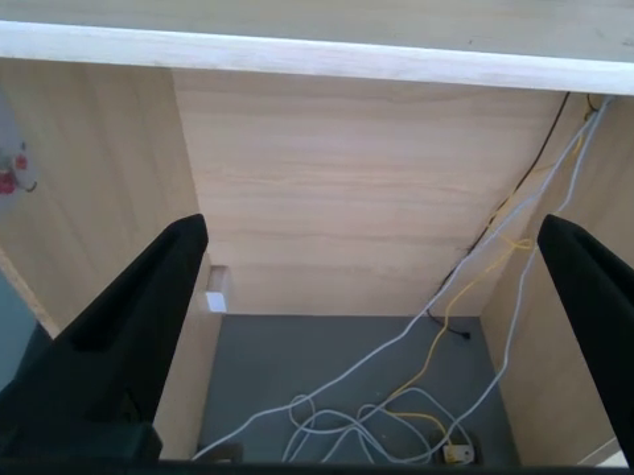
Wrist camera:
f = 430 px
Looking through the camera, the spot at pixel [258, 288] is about 109 cm away.
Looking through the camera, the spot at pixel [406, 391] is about 104 cm away.
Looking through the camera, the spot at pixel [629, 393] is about 9 cm away.
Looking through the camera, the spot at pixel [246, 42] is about 24 cm away.
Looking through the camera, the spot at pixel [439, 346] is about 111 cm away.
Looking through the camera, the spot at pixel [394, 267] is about 104 cm away.
